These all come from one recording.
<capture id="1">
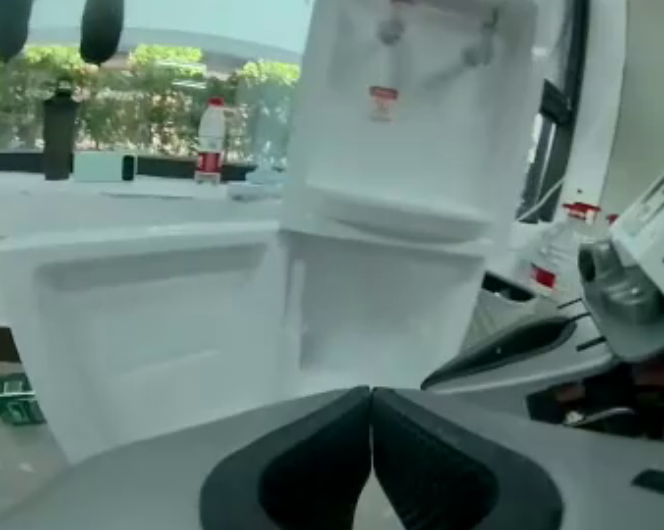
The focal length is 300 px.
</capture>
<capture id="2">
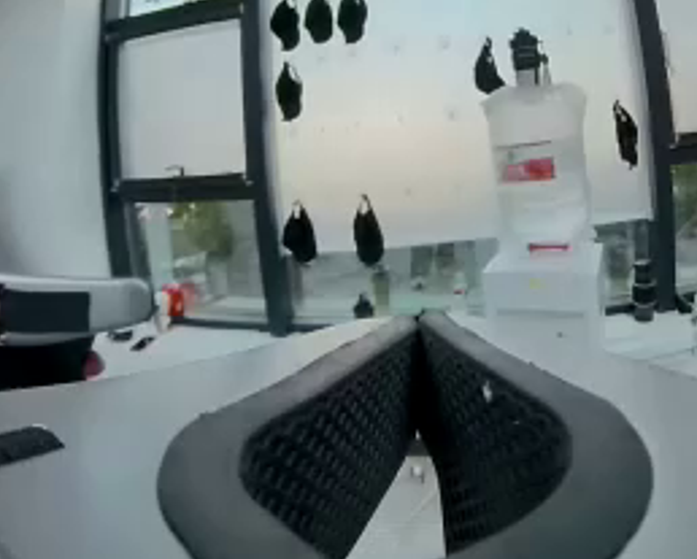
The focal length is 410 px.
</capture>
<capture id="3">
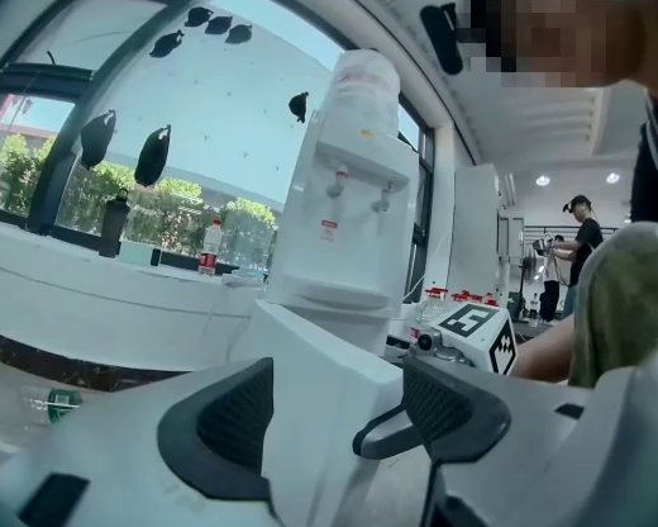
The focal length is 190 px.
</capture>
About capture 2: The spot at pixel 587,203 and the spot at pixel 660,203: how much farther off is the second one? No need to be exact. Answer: around 395mm
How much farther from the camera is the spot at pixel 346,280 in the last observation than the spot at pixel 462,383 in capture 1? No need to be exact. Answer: 265mm
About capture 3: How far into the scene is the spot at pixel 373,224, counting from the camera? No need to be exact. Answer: around 436mm
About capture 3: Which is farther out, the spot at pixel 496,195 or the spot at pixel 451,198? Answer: the spot at pixel 451,198
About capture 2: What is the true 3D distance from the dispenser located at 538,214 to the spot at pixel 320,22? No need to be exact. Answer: around 1246mm
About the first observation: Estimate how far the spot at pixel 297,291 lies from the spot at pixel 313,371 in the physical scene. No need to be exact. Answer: around 152mm
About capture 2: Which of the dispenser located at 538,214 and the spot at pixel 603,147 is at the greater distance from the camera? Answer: the spot at pixel 603,147
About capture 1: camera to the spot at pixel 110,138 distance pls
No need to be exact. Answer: around 711mm
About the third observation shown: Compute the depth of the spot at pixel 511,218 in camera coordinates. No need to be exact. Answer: around 1395mm
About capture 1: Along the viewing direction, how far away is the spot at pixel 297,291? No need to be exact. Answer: around 413mm
